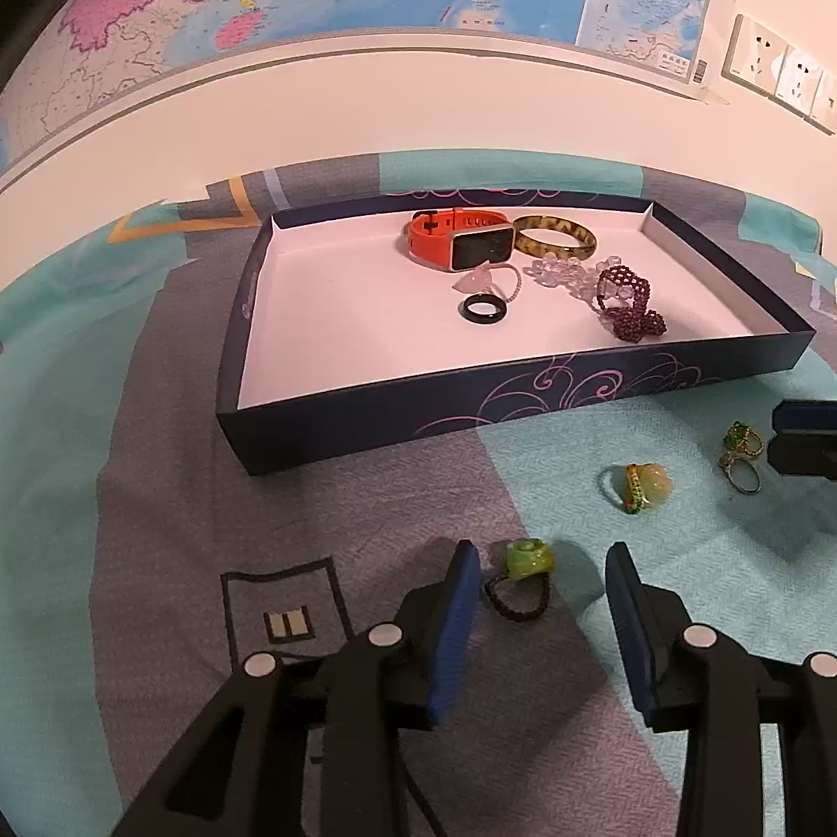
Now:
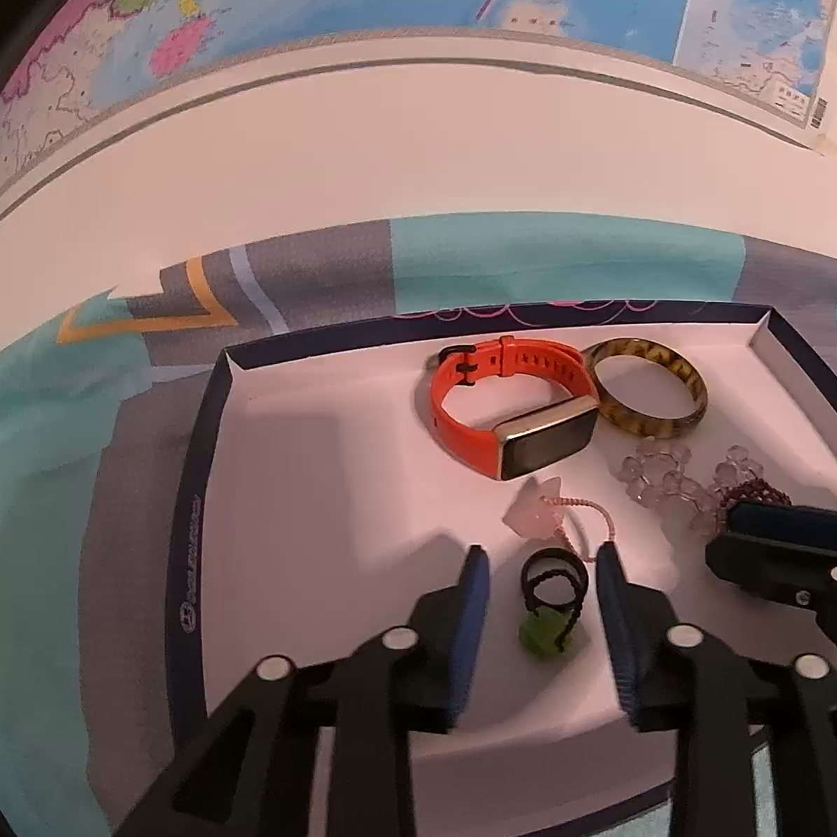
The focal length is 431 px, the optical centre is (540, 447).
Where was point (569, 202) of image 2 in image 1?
[503, 142]
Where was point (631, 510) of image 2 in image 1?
[539, 288]
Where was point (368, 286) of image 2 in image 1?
[363, 192]
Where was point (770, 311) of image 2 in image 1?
[653, 203]
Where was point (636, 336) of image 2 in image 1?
[547, 214]
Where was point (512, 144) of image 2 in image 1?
[463, 103]
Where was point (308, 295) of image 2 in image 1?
[319, 201]
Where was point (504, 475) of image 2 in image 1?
[454, 265]
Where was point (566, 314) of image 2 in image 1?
[497, 198]
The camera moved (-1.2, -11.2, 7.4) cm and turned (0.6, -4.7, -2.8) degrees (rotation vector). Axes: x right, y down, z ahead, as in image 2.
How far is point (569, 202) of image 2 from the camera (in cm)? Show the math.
Match in image 1: (503, 142)
Lens distortion: too large to triangulate
Estimated depth ≈ 23.6 cm
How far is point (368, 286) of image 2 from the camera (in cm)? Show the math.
Match in image 1: (363, 192)
Lens distortion: too large to triangulate
Estimated depth ≈ 21.3 cm
